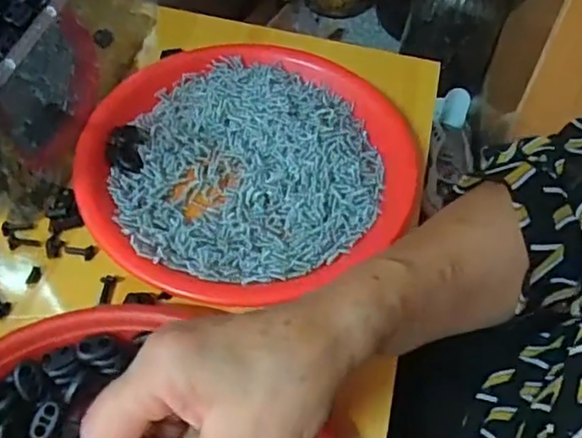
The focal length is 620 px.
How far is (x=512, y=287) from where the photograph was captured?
33.3 centimetres

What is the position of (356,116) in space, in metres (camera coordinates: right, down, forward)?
(0.050, -0.079, 0.474)

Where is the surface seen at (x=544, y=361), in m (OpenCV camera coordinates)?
(0.151, 0.084, 0.390)

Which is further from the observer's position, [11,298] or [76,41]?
[76,41]

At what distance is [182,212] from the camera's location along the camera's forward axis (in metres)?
0.421

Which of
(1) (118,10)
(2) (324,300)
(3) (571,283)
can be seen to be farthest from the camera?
(1) (118,10)

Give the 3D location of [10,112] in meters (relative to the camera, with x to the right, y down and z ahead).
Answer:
(-0.194, -0.074, 0.419)

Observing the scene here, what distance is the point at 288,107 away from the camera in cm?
44.8

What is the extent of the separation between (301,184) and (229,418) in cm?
21.5

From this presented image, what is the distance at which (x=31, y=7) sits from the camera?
0.455m

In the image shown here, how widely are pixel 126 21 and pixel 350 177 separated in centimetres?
25.3

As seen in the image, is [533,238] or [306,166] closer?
[533,238]

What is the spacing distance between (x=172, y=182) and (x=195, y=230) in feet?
0.162

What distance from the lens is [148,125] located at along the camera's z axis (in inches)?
18.12

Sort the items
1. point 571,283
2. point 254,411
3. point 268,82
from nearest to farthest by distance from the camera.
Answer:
point 254,411 → point 571,283 → point 268,82

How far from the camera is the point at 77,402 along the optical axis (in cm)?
34.1

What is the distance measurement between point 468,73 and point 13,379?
111.9 centimetres

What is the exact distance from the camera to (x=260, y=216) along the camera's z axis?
1.371ft

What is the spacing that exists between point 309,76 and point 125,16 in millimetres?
178

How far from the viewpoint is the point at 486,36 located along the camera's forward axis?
121.4 cm

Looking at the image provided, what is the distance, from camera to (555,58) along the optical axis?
0.758 metres

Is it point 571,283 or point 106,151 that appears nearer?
point 571,283

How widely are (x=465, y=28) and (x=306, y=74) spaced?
2.541ft
